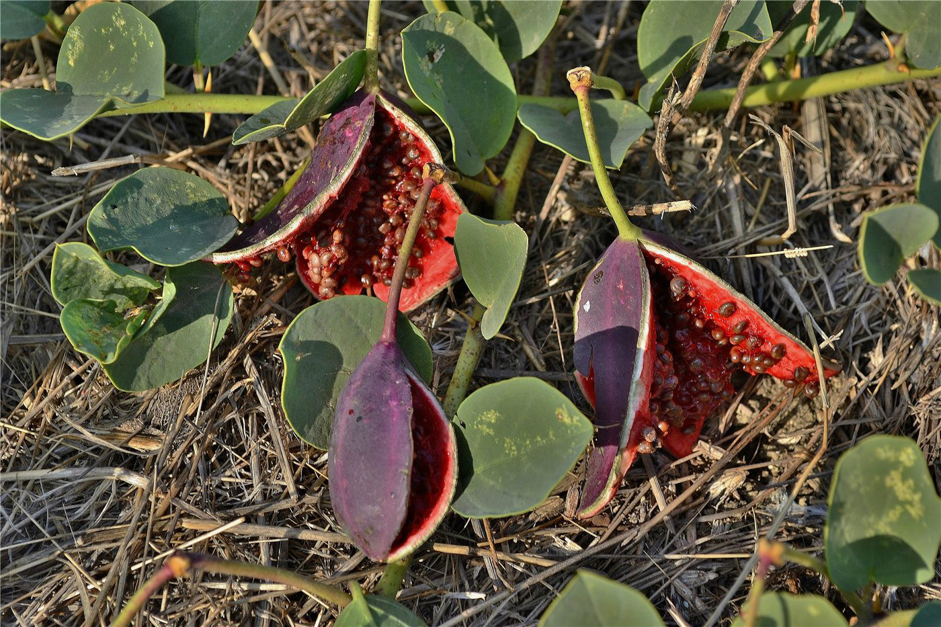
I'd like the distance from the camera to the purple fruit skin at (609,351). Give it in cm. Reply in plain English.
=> From the viewpoint of this photo, the purple fruit skin at (609,351) is 19.6 centimetres away.
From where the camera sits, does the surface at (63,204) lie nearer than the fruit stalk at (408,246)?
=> no
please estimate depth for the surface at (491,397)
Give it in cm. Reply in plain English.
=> From the viewpoint of this photo, the surface at (491,397) is 19.0 centimetres away.
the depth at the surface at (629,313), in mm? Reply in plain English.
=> The surface at (629,313) lies at roughly 195 millimetres from the camera.
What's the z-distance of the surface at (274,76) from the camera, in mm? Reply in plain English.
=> The surface at (274,76) sits 252 millimetres from the camera.
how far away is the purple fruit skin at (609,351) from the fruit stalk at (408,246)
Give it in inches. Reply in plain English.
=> As the crow flies, the fruit stalk at (408,246) to the purple fruit skin at (609,351) is 1.6 inches.
